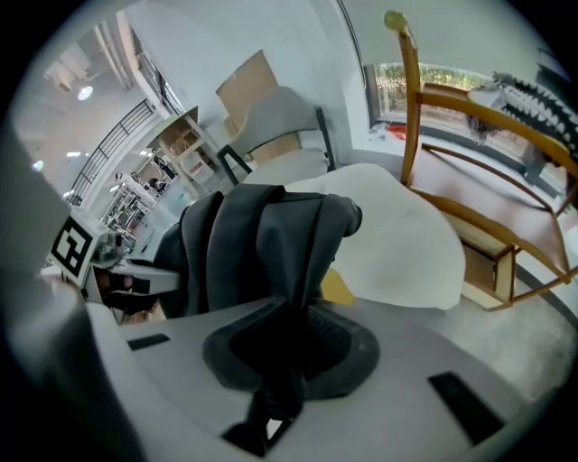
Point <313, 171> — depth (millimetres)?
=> 469mm.
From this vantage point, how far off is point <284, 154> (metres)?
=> 0.707m.
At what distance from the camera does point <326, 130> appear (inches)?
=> 16.0in.
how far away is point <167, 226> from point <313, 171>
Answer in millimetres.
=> 1820mm.
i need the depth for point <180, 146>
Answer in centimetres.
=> 136.1cm.
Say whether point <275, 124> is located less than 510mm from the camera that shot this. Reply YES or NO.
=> NO.
